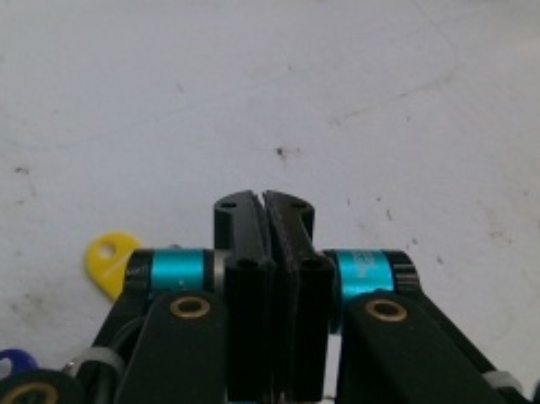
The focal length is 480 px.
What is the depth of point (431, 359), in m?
0.06
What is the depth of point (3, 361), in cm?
15.2
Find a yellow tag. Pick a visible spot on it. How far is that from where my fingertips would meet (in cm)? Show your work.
Where the fingertips would meet: pixel (254, 240), depth ≈ 11.4 cm
Yellow tag: pixel (108, 263), depth ≈ 17.6 cm
Forward = object depth − fingertip depth = 17.6 − 11.4 = 6.2 cm
Right of the fingertips ≈ -4.9 cm
Down from the fingertips ≈ 1.2 cm
Straight-line distance = √(forward² + right² + down²) = √(6.2² + (-4.9)² + 1.2²) = 8.0 cm
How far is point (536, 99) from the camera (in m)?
0.30
